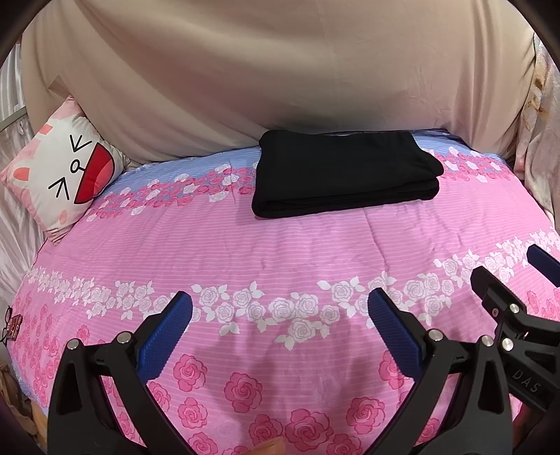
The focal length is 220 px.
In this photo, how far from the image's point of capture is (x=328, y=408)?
4.95 inches

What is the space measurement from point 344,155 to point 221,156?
311mm

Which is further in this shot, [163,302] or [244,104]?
[244,104]

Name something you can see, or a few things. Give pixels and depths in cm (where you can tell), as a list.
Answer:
- pillow (60, 179)
- bed (245, 252): 26.8 cm

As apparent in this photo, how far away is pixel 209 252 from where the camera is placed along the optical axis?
0.905 feet

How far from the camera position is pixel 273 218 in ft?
1.01

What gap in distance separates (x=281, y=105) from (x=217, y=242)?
289mm

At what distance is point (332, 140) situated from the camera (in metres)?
0.37

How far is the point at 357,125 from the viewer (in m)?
0.42

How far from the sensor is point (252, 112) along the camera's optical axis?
0.40 metres

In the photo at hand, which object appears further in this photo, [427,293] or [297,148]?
[297,148]

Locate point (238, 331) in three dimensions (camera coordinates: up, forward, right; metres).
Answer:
(-0.102, 0.191, -0.039)

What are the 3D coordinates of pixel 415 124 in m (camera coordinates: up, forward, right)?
(0.254, 0.404, 0.335)

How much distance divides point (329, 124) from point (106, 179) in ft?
2.11

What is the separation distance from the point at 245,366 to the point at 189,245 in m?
0.19

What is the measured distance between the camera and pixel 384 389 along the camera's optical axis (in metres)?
0.13

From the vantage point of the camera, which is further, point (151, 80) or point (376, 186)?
point (151, 80)

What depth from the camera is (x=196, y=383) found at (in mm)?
151
